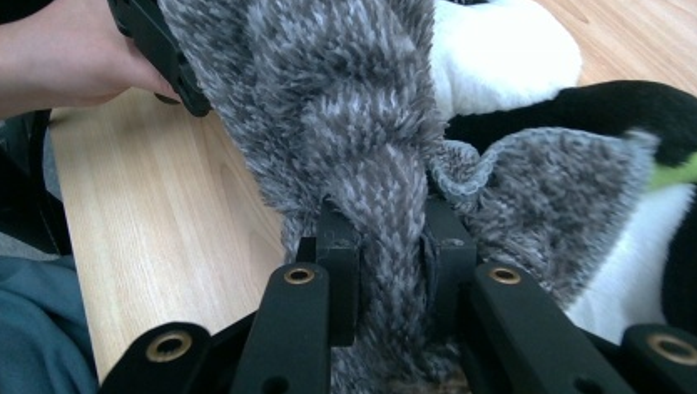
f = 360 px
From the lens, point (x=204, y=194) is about 263mm away.
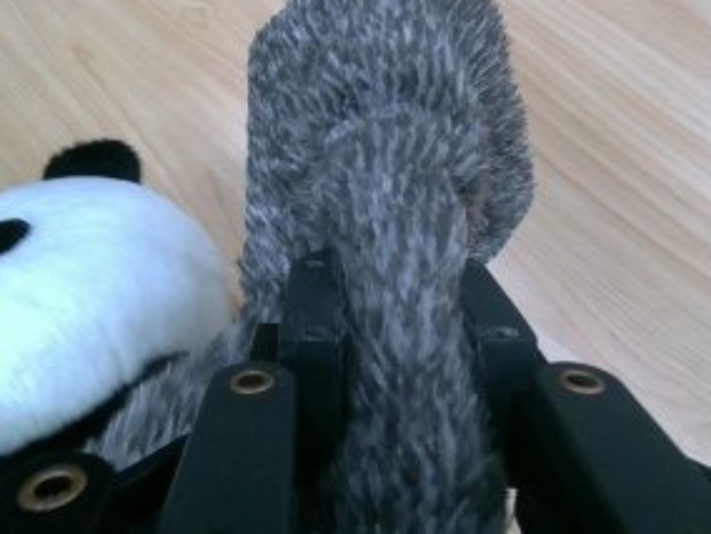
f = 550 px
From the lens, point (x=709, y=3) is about 262mm away.
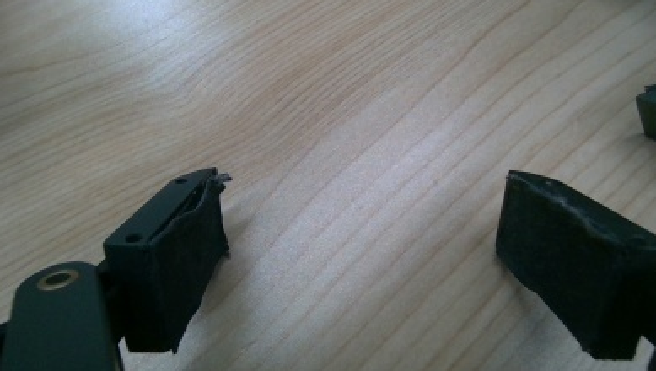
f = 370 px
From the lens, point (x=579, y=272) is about 68mm away.
